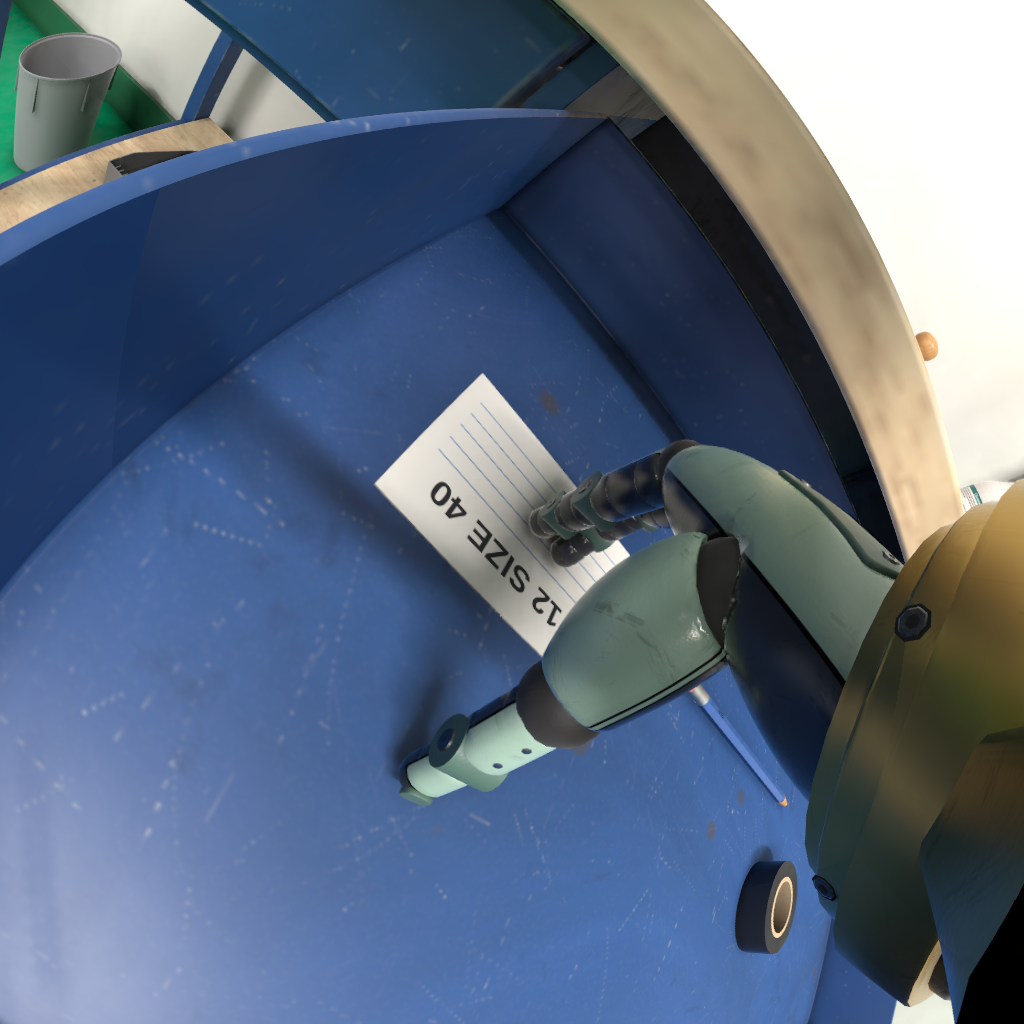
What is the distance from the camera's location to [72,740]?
0.232ft

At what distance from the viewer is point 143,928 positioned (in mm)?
63

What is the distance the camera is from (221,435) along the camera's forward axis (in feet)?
0.39

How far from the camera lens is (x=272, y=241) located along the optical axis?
0.08 meters

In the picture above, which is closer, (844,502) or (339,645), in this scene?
(339,645)

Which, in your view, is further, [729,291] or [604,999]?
[729,291]

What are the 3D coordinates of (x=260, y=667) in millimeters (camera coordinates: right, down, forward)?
(-60, 37, 108)

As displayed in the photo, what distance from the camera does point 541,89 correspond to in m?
0.18

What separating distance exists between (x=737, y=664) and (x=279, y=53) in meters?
0.33

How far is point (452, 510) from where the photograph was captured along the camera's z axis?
6.51 inches

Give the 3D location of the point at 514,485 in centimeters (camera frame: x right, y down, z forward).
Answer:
(0.1, -1.0, 19.1)

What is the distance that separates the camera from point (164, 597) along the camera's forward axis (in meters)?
0.10

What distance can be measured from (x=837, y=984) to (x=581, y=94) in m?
0.69

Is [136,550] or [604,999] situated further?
[604,999]

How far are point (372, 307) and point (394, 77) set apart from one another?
0.14 metres

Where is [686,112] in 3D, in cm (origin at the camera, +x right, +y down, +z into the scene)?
(5.6, -12.7, 12.1)

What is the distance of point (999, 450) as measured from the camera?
66.7cm

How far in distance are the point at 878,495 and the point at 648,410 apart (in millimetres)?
652

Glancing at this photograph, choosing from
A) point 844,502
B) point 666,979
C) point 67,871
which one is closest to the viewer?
point 67,871

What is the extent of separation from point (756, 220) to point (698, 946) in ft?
1.05

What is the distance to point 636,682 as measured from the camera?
7.7cm

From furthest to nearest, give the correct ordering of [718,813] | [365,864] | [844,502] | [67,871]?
1. [844,502]
2. [718,813]
3. [365,864]
4. [67,871]

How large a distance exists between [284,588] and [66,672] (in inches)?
2.33
